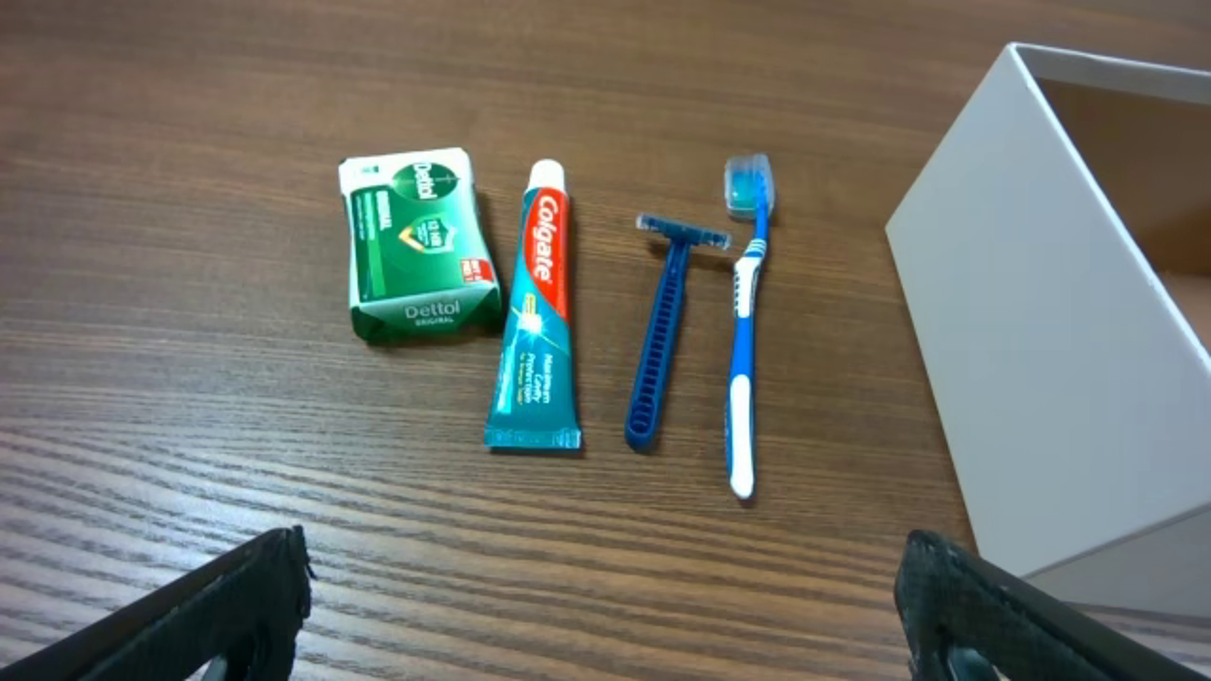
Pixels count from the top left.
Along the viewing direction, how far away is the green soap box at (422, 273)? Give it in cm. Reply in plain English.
The green soap box at (422, 273) appears at a camera distance of 23.5 cm.

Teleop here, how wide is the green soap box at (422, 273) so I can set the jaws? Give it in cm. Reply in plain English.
The span of the green soap box at (422, 273) from edge to edge is 5.1 cm.

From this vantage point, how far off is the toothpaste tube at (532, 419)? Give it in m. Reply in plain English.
Seen from the camera, the toothpaste tube at (532, 419) lies at a depth of 0.225 m.

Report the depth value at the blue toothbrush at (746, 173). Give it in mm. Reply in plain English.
In camera coordinates, the blue toothbrush at (746, 173) has a depth of 321 mm.

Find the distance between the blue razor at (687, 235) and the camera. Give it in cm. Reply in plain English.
The estimated depth of the blue razor at (687, 235) from the camera is 28.4 cm.

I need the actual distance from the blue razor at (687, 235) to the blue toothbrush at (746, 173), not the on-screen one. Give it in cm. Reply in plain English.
The distance of the blue razor at (687, 235) from the blue toothbrush at (746, 173) is about 6.5 cm.

